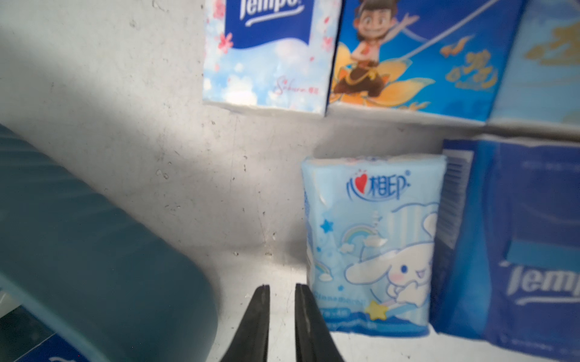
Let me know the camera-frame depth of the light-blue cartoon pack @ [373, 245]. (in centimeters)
roughly 7.6cm
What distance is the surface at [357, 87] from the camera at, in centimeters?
roughly 7.2cm
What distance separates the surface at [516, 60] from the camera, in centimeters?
roughly 6.3cm
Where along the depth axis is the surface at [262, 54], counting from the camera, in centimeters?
roughly 7.6cm
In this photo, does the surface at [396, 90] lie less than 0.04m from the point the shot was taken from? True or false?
false
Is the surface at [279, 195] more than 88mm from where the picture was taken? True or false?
true
